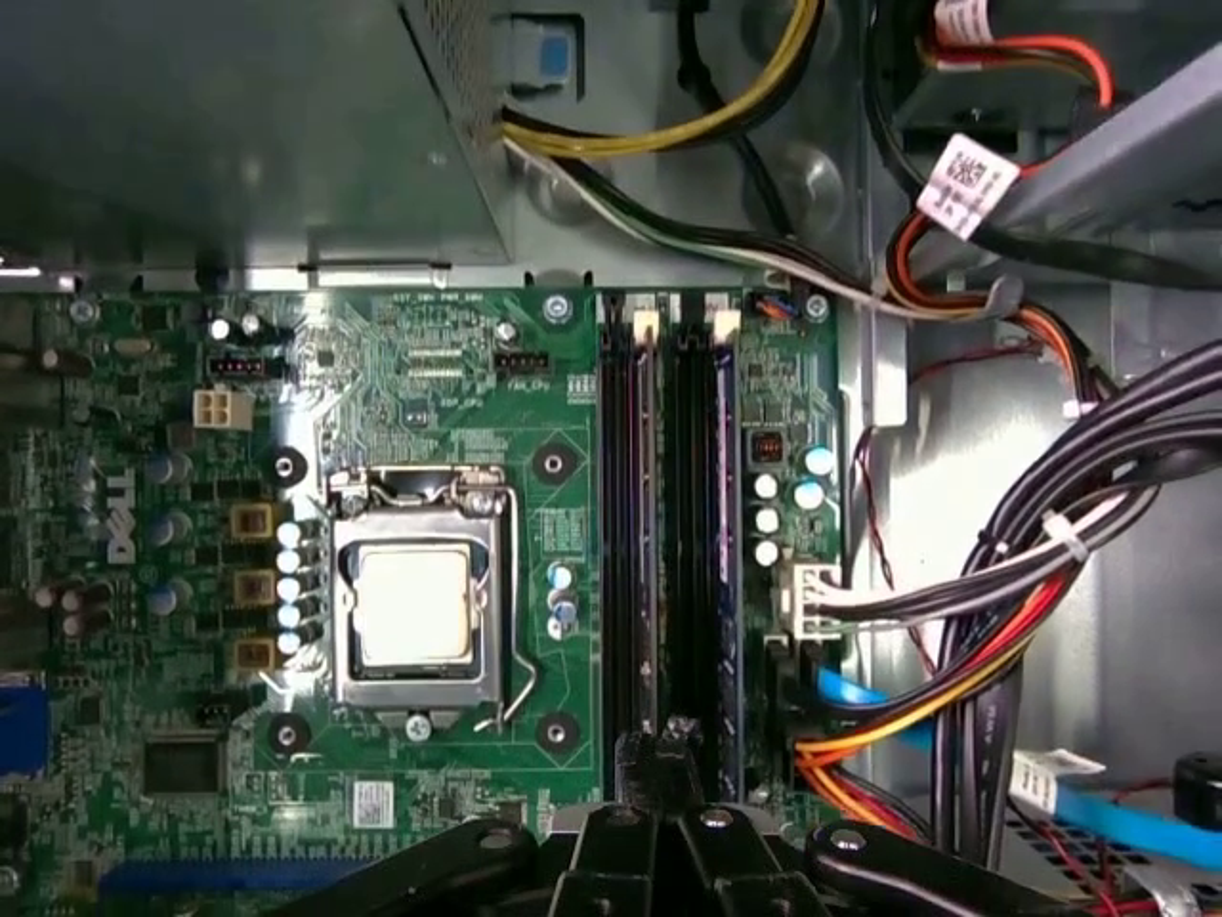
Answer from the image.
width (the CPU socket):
1.9 in
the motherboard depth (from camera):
8.1 in
